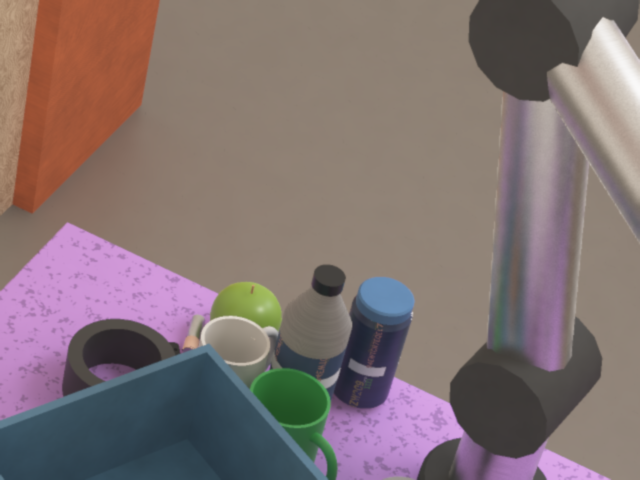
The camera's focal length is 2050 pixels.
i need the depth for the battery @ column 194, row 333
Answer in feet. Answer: ~6.7 feet.
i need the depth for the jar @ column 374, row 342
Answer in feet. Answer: ~6.5 feet.
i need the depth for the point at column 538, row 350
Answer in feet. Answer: ~5.9 feet.
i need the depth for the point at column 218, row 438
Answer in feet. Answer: ~6.3 feet.
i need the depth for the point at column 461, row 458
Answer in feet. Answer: ~6.2 feet.
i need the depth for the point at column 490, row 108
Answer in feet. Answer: ~12.1 feet.
